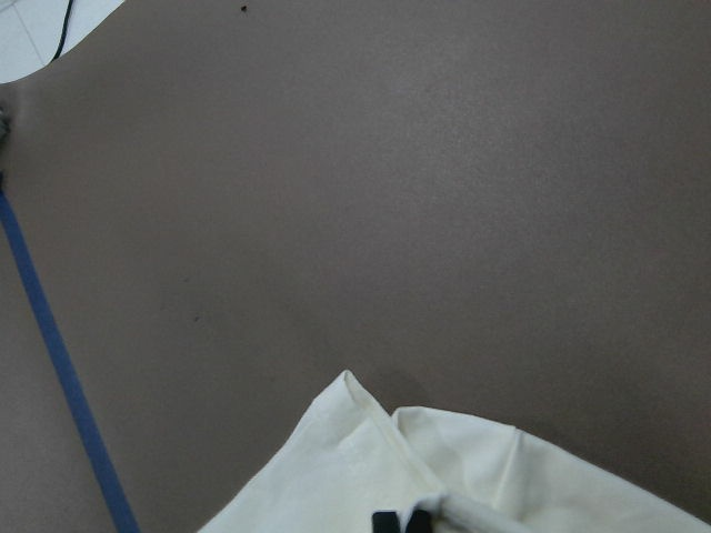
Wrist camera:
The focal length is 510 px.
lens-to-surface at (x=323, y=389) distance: 215 millimetres
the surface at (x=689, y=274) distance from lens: 183 millimetres
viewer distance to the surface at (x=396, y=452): 192 millimetres
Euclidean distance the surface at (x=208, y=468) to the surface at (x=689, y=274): 205 millimetres
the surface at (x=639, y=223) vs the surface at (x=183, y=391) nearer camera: the surface at (x=639, y=223)
